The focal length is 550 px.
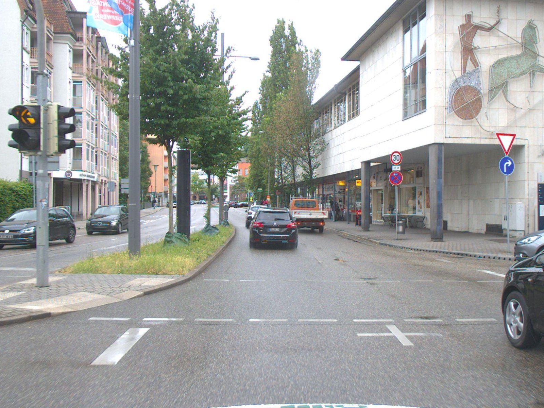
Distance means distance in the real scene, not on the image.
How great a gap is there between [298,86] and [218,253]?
32.7 meters

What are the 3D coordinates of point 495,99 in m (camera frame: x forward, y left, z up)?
(22.11, -9.15, 4.06)

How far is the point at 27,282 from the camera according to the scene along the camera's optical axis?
35.3 ft

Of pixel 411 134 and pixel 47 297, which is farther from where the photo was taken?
pixel 411 134

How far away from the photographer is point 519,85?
22261mm

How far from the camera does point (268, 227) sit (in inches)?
751

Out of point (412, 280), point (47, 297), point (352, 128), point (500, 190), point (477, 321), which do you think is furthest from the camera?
point (352, 128)

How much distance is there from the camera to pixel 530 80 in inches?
880

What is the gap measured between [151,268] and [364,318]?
613 centimetres

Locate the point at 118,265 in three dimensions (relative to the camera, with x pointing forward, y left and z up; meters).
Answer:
(12.16, 3.34, -1.28)

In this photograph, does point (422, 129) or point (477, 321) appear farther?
point (422, 129)

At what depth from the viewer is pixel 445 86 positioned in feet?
71.8

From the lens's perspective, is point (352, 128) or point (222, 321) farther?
point (352, 128)

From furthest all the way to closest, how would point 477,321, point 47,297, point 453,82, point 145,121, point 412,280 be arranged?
1. point 453,82
2. point 145,121
3. point 412,280
4. point 47,297
5. point 477,321

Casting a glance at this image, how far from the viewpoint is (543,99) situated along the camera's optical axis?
882 inches

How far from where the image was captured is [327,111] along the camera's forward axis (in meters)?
47.6

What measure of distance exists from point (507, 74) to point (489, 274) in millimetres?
12404

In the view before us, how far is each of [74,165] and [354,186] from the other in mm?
27174

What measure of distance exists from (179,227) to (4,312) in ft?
36.4

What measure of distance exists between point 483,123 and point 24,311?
63.3 ft

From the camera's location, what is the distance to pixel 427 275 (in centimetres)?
1267

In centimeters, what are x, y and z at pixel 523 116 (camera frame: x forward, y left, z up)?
(2225, -1037, 344)

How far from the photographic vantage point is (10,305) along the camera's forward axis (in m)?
8.38
